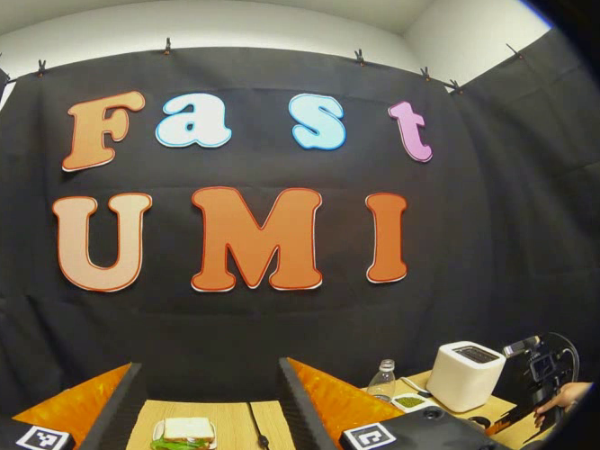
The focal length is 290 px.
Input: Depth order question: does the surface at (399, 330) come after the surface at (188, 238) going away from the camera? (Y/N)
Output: Y
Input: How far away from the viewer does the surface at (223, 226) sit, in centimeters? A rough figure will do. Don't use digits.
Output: sixty-six centimetres
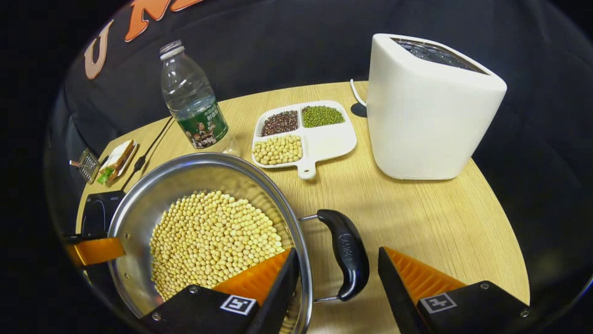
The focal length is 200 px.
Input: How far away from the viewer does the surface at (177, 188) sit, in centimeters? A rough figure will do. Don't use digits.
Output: twenty-four centimetres
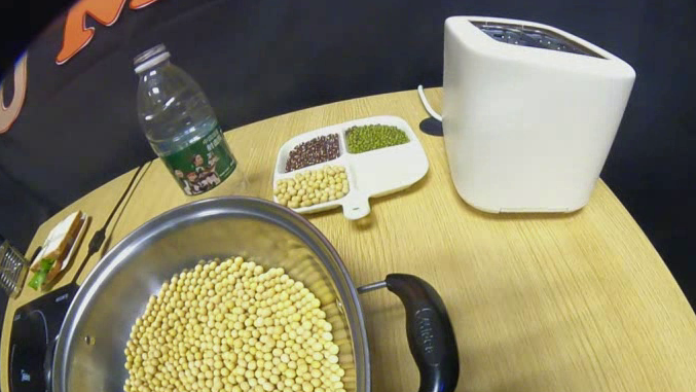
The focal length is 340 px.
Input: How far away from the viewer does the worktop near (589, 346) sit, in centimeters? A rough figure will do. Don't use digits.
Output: seventeen centimetres
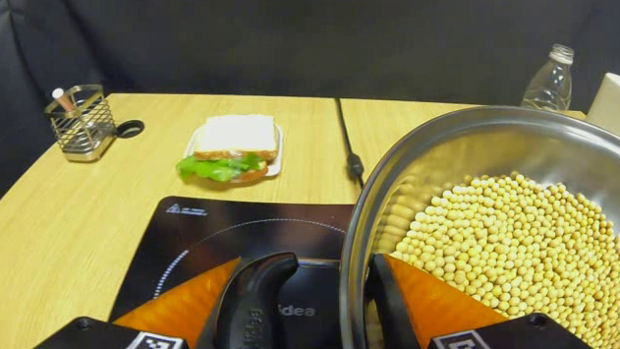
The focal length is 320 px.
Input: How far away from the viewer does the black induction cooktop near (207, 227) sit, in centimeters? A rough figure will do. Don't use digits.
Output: twenty-seven centimetres
